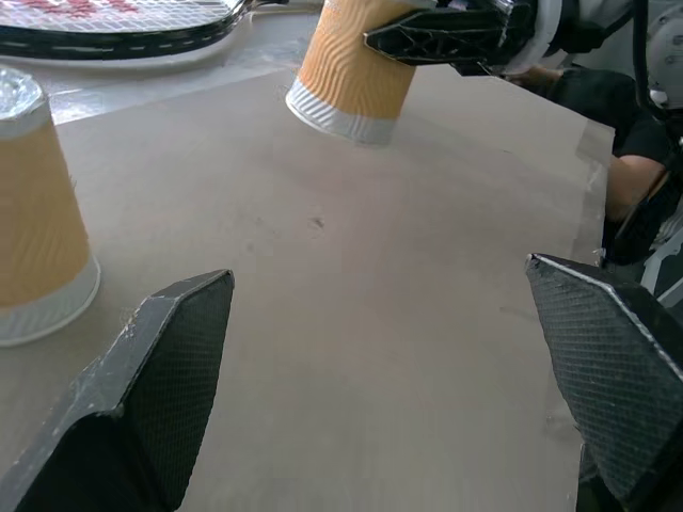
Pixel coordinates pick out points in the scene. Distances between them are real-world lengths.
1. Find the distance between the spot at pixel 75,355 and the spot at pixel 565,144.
I'd say 54.4 centimetres.
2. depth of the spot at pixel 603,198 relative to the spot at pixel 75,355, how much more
Looks like 25.1 centimetres.
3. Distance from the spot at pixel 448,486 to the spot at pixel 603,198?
Estimated: 36.3 centimetres.
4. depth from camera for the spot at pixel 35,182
13.6 centimetres, roughly.
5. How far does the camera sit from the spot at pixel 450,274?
The camera is 25.8 centimetres from the spot at pixel 450,274.
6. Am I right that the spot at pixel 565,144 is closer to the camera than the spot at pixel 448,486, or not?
No.
